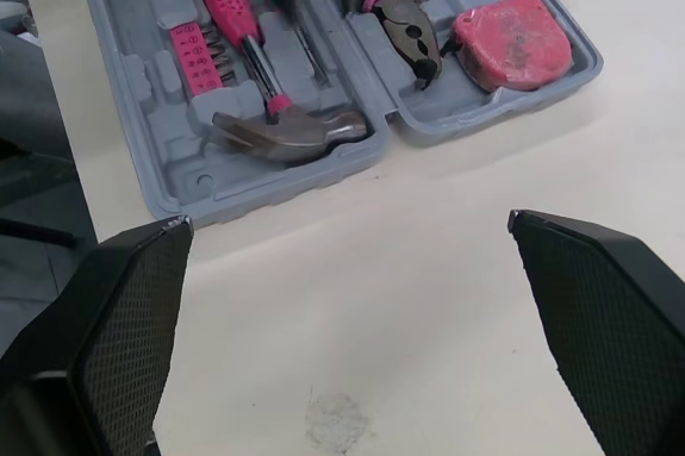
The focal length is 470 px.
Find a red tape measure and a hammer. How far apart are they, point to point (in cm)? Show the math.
Red tape measure: pixel (512, 39), depth ≈ 25.2 cm
Hammer: pixel (281, 130), depth ≈ 22.0 cm
Difference in the image plane ≈ 13.4 cm
Depth difference = 25.2 - 22.0 = 3.2 cm
Distance = sqrt(difference in the image plane^2 + depth difference^2) = sqrt(13.4^2 + 3.2^2) = 13.8 cm
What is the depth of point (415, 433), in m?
0.199
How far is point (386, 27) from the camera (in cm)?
25.9
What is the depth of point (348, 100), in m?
0.247
